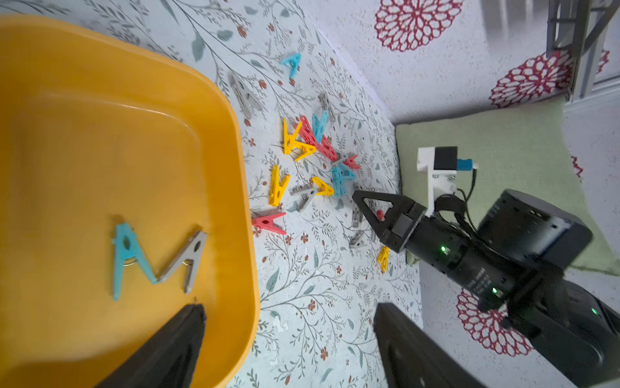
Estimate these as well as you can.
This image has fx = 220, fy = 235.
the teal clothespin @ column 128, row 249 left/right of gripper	Left.
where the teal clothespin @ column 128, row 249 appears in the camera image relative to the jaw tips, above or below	Above.
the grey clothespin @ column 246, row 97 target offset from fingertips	Left 0.068 m, then up 0.061 m, then forward 0.272 m.
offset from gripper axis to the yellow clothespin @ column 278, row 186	Left 0.022 m, then down 0.046 m.
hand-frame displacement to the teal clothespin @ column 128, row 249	Left 0.137 m, then down 0.032 m, then forward 0.078 m.
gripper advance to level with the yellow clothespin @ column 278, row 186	0.220 m.
